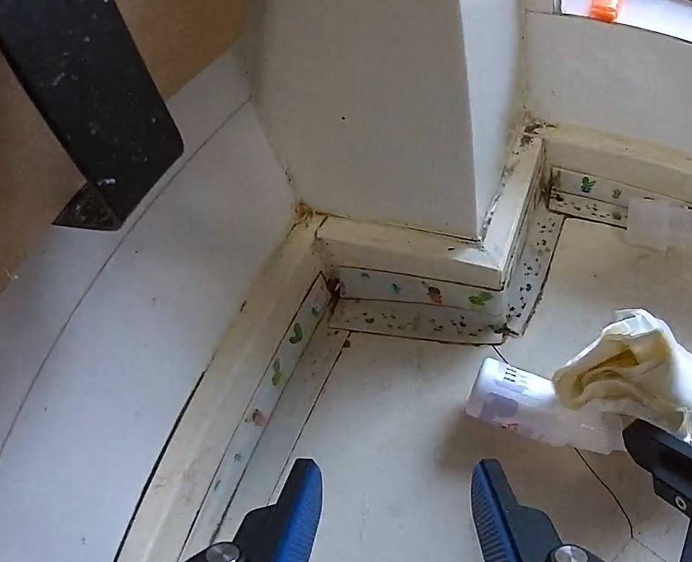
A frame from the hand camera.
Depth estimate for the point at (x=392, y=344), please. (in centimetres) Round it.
21

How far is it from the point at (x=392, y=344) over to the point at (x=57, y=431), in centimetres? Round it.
15

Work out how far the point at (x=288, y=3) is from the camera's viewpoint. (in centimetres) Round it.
13

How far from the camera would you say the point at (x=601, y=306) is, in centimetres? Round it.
19

